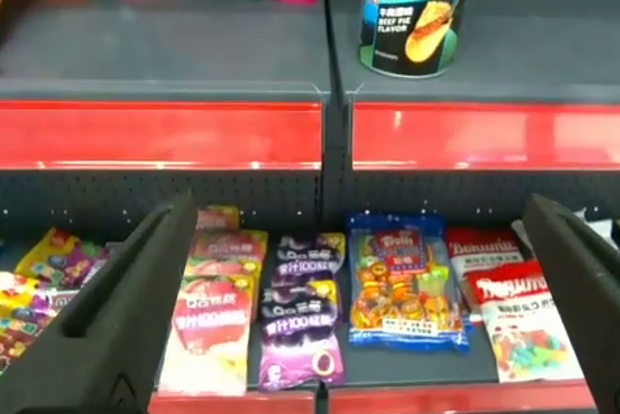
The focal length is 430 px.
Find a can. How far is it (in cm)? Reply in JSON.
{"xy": [411, 17], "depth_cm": 24.7}
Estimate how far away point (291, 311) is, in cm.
60.8
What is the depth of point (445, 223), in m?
0.740
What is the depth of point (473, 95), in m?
0.255
